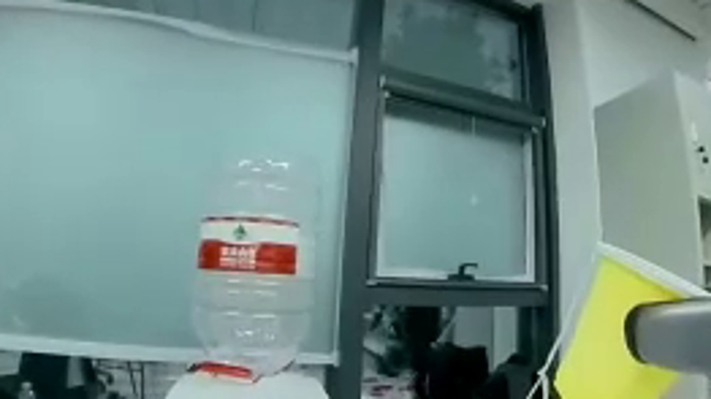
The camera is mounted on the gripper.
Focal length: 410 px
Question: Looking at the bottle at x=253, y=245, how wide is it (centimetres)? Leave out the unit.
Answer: 20.8

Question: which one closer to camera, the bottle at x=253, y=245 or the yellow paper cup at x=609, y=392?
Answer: yellow paper cup

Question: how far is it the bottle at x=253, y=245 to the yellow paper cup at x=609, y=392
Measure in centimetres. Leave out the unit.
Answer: 63.3

